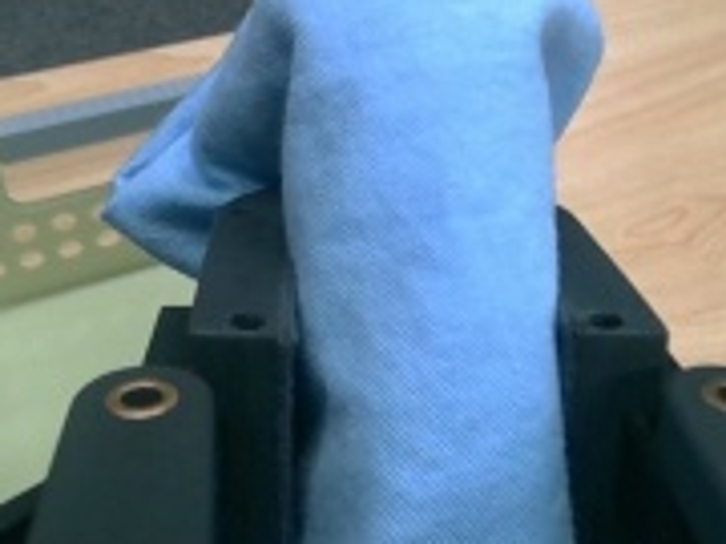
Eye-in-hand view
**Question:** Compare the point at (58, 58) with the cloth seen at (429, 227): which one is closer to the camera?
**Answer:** The cloth seen at (429, 227)

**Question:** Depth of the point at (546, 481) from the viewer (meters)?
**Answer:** 0.079 m

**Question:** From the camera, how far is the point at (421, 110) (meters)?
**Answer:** 0.081 m

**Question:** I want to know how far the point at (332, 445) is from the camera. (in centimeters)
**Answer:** 8.0 cm

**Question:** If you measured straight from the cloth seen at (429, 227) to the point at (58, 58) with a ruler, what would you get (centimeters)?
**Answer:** 136.8 cm

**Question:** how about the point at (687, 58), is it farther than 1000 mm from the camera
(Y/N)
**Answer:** N

